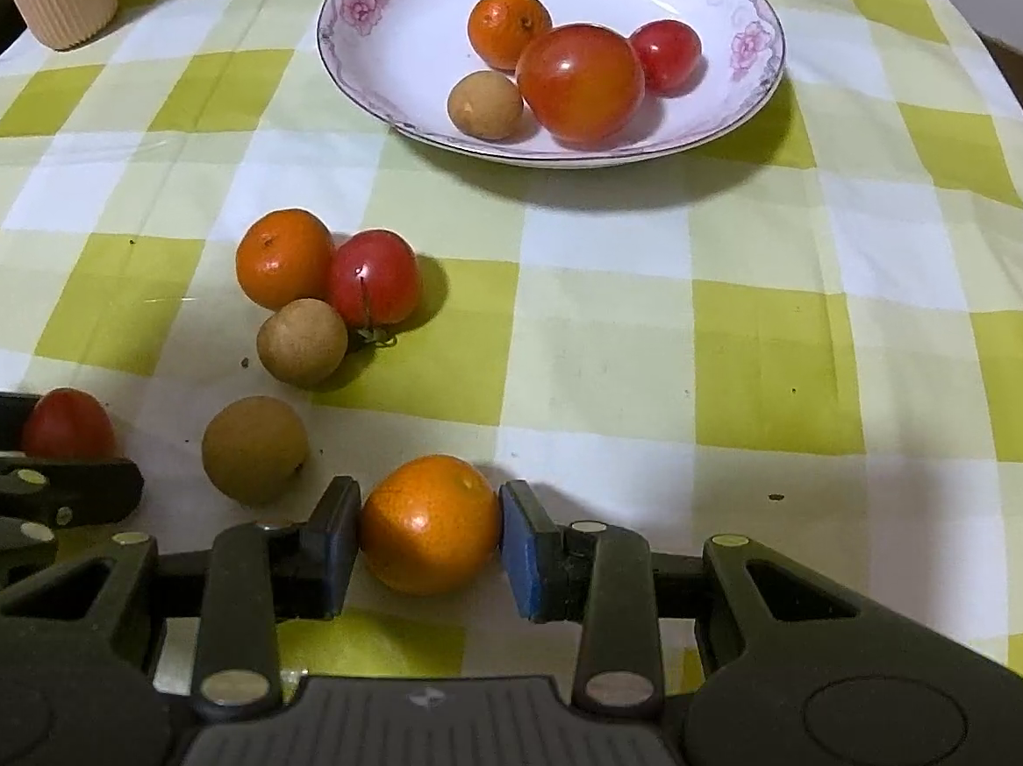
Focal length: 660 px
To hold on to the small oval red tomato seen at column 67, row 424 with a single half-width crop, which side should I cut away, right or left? right
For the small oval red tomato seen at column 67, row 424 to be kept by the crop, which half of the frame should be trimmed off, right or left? right
